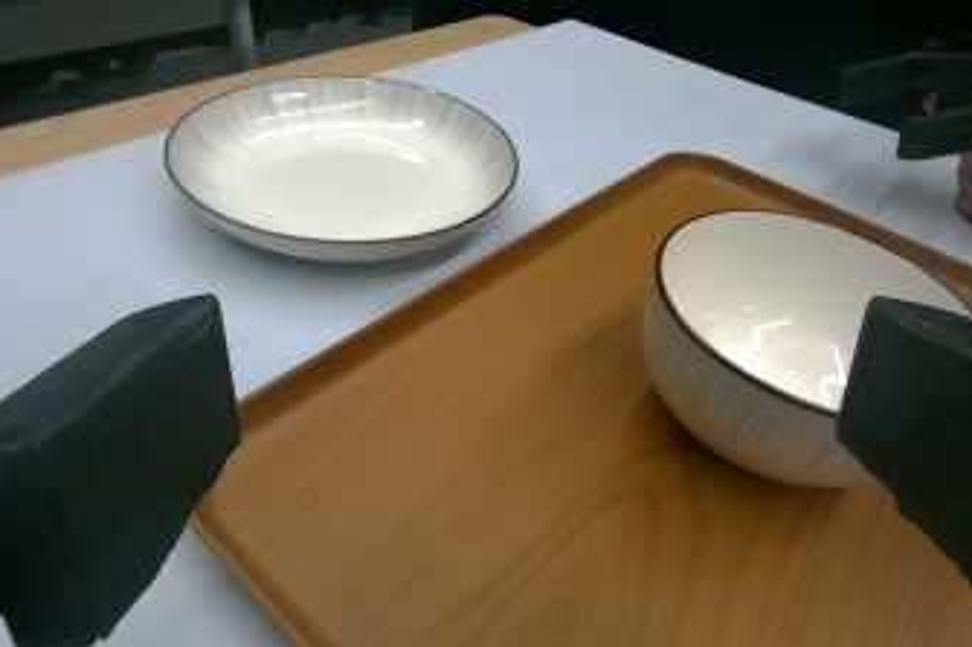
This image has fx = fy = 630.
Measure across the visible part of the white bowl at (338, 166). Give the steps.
Real span ≈ 17.4 cm
Edge pixels: (169, 169), (515, 169)
Apparent span = 515 − 169 = 346 px
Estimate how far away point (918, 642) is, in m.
0.20
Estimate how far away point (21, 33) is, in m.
1.36
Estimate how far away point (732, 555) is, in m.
0.21
